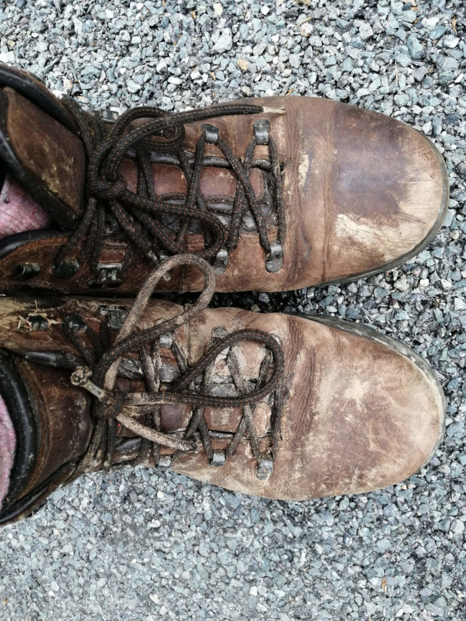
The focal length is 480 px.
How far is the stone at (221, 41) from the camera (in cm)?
33.1
